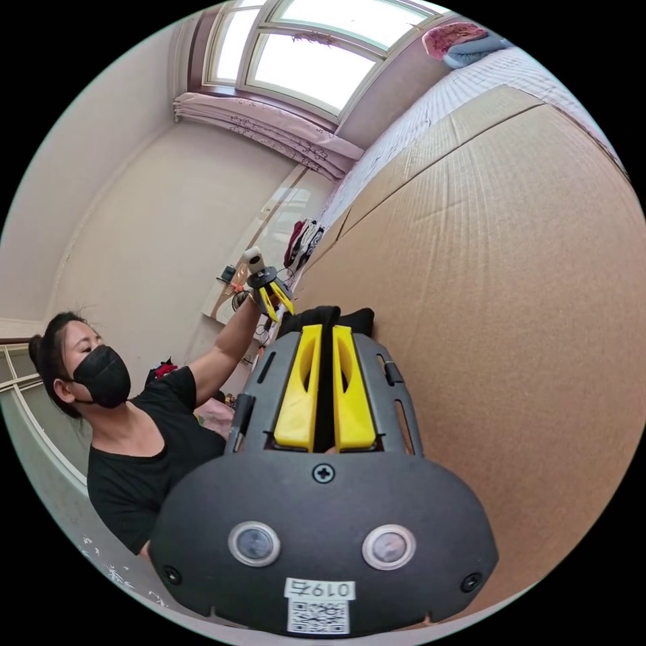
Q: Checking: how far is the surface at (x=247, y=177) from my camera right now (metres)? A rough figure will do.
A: Close to 2.79 metres.
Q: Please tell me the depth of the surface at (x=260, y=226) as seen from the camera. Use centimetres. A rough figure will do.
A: The depth is 285 centimetres.
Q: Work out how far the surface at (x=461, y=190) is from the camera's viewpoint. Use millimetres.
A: 273 millimetres from the camera.
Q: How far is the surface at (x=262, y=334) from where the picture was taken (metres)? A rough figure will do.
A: It's about 2.49 metres away.
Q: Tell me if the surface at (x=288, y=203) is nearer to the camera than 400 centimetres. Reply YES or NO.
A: YES.
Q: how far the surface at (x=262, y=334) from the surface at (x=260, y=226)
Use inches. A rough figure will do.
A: ~74 inches
